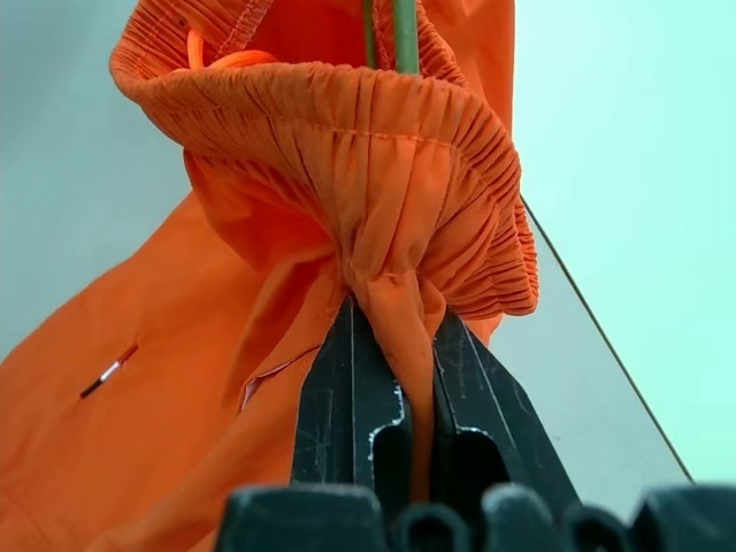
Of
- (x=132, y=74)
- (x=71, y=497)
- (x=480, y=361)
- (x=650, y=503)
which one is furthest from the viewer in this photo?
(x=71, y=497)

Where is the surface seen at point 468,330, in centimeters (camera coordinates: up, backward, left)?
(-0.9, -7.6, -1.8)

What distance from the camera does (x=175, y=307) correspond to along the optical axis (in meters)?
0.236

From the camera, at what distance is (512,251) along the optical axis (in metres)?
0.091

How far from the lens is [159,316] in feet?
0.767

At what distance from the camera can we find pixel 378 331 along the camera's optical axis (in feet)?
0.224

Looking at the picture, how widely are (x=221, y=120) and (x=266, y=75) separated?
0.019 m

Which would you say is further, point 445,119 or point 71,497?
point 71,497

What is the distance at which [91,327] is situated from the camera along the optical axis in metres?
0.229

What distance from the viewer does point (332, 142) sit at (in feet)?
0.212

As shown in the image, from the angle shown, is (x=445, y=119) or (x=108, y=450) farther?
(x=108, y=450)

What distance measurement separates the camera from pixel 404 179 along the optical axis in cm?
6.3

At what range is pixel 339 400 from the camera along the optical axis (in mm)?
62

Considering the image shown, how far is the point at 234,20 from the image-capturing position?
0.375 feet

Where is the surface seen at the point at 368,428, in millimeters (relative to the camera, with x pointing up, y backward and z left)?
(-20, -58, -1)

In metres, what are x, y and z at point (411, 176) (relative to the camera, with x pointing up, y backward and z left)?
(0.014, -0.064, -0.007)

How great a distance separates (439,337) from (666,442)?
0.339 m

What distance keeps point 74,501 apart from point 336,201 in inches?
8.23

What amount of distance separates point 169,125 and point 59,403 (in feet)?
0.601

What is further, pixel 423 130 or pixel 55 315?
pixel 55 315

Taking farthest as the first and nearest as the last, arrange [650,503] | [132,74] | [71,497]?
1. [71,497]
2. [132,74]
3. [650,503]

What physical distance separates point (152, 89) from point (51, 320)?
0.228 m

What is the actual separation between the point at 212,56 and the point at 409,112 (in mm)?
79
